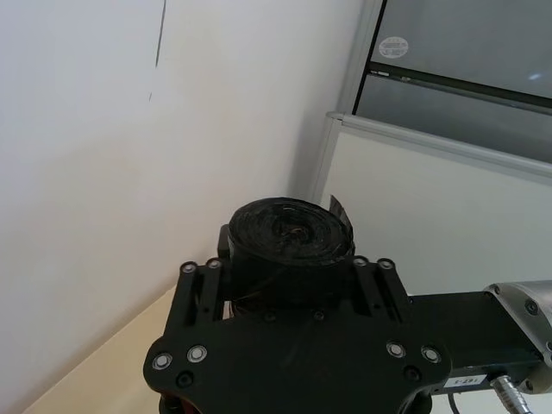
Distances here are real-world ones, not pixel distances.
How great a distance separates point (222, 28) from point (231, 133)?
12.5cm

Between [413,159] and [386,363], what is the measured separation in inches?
26.48

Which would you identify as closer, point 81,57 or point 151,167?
point 81,57

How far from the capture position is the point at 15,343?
0.233 metres

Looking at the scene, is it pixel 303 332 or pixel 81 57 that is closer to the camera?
pixel 303 332

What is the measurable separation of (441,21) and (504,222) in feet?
1.622

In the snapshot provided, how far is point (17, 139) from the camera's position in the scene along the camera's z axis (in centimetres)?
18.9

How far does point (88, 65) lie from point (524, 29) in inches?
36.45

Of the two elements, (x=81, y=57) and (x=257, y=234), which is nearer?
(x=257, y=234)

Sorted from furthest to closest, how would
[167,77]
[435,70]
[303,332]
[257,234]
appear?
[435,70]
[167,77]
[257,234]
[303,332]

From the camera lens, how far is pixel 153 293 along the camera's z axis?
15.08 inches

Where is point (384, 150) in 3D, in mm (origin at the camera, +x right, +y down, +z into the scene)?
(233, -124, 726)

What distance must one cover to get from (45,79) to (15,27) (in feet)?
0.094

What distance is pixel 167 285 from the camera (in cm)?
41.0

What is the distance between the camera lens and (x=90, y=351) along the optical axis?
310 millimetres

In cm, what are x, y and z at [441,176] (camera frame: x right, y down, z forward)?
(34.5, -6.6, 70.3)

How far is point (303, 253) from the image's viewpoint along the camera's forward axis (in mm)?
137

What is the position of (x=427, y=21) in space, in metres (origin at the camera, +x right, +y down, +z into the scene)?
(0.367, -0.450, 0.811)

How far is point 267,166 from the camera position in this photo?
0.576 m

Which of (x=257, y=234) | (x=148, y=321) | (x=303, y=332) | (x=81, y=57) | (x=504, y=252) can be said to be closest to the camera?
(x=303, y=332)

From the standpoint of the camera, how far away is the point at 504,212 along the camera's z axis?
690mm

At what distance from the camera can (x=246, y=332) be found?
117 mm

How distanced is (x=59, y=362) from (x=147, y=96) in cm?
23.0
